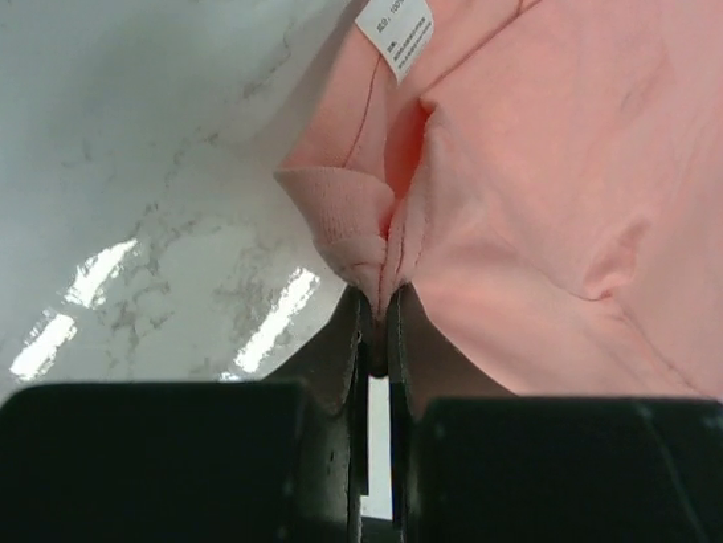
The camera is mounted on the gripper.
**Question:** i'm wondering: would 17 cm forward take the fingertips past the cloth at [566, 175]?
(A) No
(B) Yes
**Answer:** B

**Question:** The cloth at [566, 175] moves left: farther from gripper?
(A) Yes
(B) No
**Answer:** B

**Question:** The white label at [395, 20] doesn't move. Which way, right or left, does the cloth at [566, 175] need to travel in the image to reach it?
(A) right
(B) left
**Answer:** B

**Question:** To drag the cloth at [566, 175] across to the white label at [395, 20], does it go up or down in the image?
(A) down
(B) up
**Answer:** B

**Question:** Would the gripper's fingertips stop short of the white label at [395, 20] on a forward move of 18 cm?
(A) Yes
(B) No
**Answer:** B

